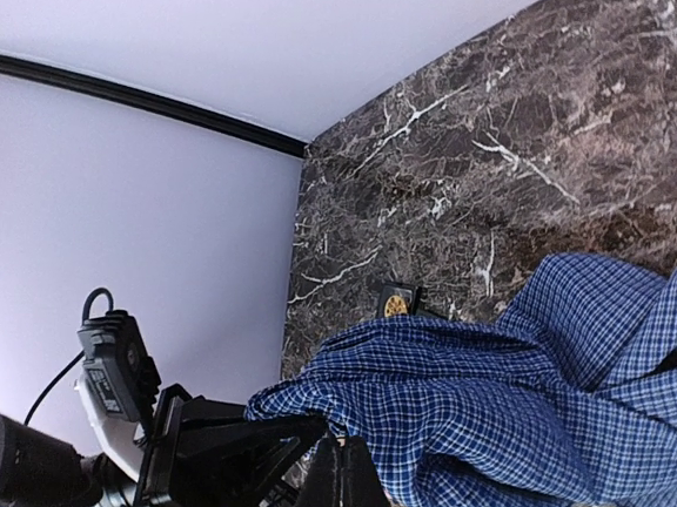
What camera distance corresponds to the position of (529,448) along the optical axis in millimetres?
179

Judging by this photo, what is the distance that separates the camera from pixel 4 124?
1.812 feet

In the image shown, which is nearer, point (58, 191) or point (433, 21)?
point (433, 21)

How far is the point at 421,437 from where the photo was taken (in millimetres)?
179

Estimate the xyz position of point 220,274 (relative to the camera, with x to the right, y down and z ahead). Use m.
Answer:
(-0.230, 0.040, 0.761)

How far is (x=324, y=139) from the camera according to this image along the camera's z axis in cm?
80.2

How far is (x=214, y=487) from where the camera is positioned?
0.192m

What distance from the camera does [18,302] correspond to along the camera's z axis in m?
0.546

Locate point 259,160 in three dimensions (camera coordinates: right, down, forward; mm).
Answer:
(-172, -202, 844)

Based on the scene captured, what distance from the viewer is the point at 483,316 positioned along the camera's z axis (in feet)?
1.333

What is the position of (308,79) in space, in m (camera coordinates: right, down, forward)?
(-0.052, -0.301, 0.649)

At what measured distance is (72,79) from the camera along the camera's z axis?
623 mm

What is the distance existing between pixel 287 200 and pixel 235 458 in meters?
0.699

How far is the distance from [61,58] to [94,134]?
0.173 meters

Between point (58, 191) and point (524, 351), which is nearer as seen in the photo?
point (524, 351)

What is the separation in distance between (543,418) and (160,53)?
0.730 metres

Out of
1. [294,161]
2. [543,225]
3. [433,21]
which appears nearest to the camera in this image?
[543,225]

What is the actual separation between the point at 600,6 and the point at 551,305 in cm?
33.6

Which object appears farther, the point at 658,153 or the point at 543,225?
the point at 543,225

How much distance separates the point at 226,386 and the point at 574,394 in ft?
2.136

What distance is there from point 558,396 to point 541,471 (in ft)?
0.244

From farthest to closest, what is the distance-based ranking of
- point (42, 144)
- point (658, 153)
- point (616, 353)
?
point (42, 144)
point (658, 153)
point (616, 353)

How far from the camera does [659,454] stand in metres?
0.175
